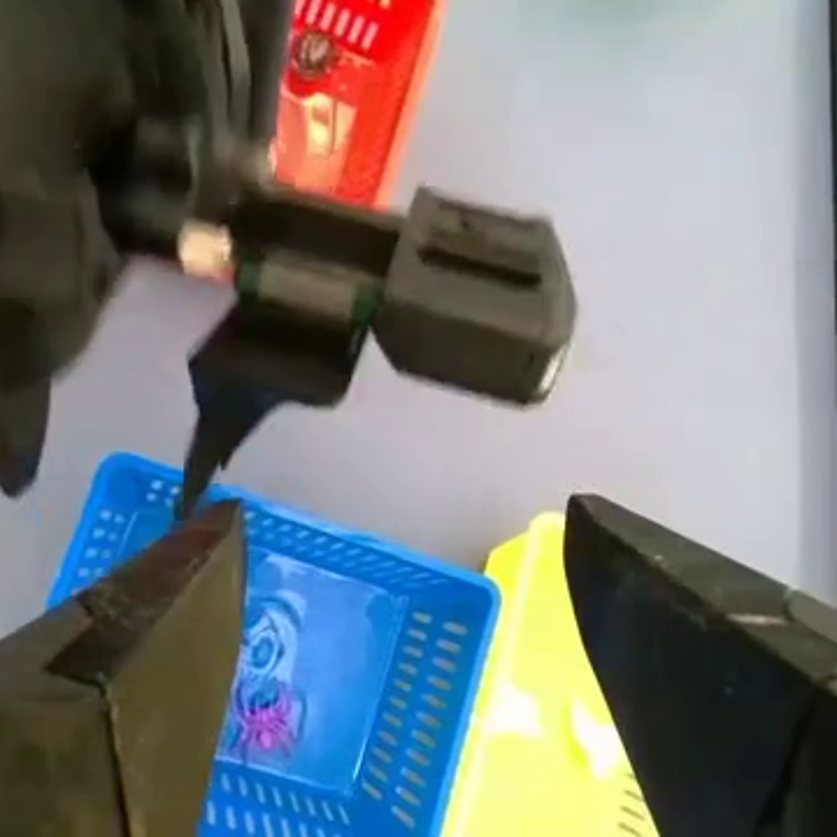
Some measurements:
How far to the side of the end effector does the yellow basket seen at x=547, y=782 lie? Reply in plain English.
Centering the tool tip on the yellow basket seen at x=547, y=782 calls for a sideways translation of 3.4 inches to the right.

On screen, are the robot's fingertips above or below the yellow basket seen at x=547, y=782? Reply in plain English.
The robot's fingertips appear above the yellow basket seen at x=547, y=782 in the picture.

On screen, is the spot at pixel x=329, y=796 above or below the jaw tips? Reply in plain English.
The spot at pixel x=329, y=796 appears below the jaw tips in the photo.

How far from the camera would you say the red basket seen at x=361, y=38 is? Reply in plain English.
The camera sees the red basket seen at x=361, y=38 at a depth of 13.7 inches.

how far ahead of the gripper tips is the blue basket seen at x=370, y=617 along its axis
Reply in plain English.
The gripper's remaining advance to be level with the blue basket seen at x=370, y=617 is 6.9 inches.

